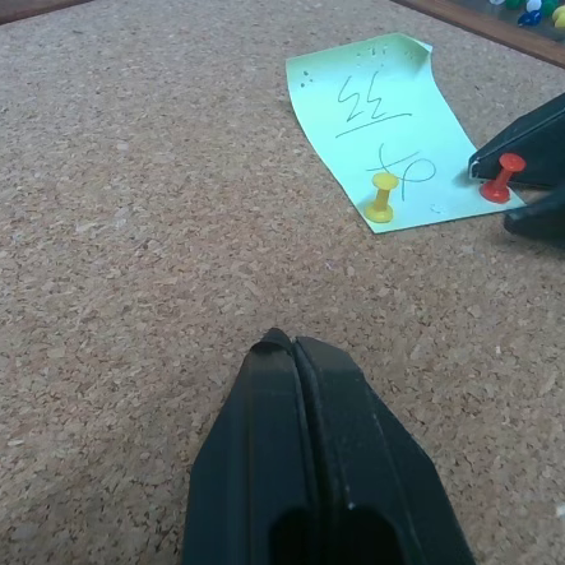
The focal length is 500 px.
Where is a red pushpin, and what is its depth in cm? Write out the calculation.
Pixel: (496, 191)
Opposite edges: (490, 201), (514, 154)
Size in pixels = sqrt((514 - 490)^2 + (201 - 154)^2) = 53 px
Actual size: about 1.4 cm
Depth = focal length * actual size / size in pixels = 500 * 1.4 / 53 = 13.2 cm
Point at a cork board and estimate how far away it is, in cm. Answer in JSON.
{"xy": [82, 185], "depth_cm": 13.6}
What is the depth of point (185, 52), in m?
0.188
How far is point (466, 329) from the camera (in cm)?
11.5
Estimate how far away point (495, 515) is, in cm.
8.9
